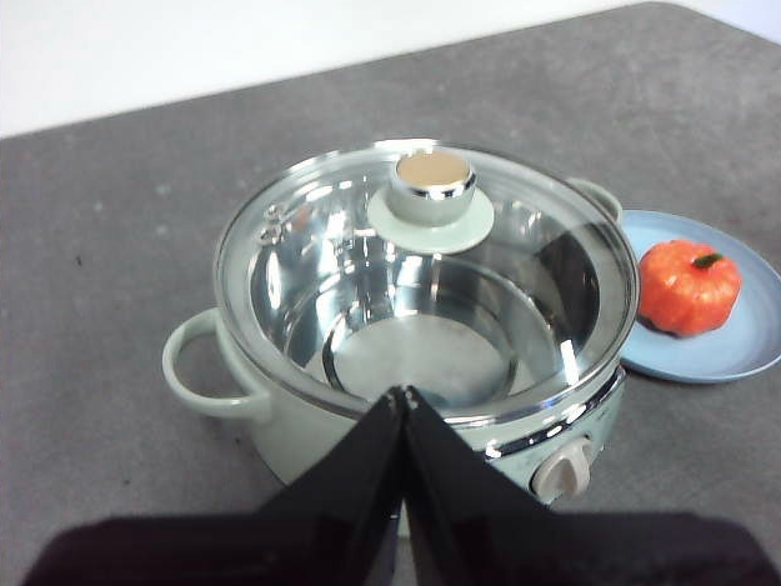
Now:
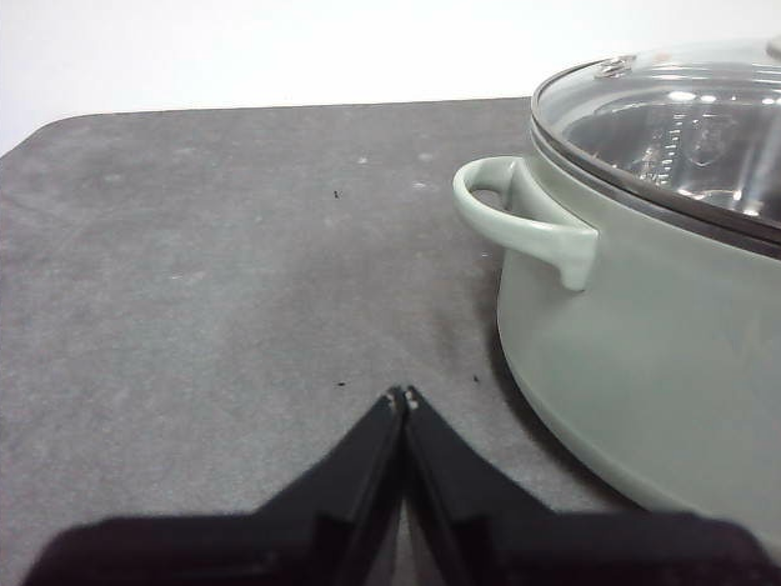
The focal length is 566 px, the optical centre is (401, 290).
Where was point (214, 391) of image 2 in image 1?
[16, 525]
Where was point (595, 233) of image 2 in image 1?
[267, 396]
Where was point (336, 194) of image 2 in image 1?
[79, 260]
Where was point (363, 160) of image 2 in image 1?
[98, 207]
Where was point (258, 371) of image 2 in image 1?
[49, 492]
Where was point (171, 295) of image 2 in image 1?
out of view
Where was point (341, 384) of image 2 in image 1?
[127, 482]
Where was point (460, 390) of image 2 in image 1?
[226, 456]
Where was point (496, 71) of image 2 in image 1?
[217, 64]
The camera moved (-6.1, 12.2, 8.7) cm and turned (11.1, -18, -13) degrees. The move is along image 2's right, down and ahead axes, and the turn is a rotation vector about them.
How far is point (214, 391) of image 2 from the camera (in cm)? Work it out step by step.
Same point in image 1: (16, 525)
Lens distortion: small
With the camera's turn undone = (16, 525) rotated by (-11.1, 18, 13) degrees = (167, 544)
Disparity in y = 544 − 391 = 153 px
Pixels from centre = 544 − 290 = 254 px
Depth = (focal length × move down − pixels from centre × move ahead) / disparity = (566 × 12.2 − 254 × 8.7) / 153 = (6905.2 − 2209.8) / 153 = 4695.4 / 153 = 30.7 cm
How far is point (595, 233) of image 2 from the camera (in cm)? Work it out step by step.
Same point in image 1: (267, 396)
Lens distortion: small
With the camera's turn undone = (267, 396) rotated by (-11.1, 18, 13) degrees = (411, 496)
Disparity in y = 496 − 233 = 263 px
Pixels from centre = 496 − 290 = 206 px
Depth = (focal length × move down − pixels from centre × move ahead) / disparity = (566 × 12.2 − 206 × 8.7) / 263 = (6905.2 − 1792.2) / 263 = 5113 / 263 = 19.4 cm
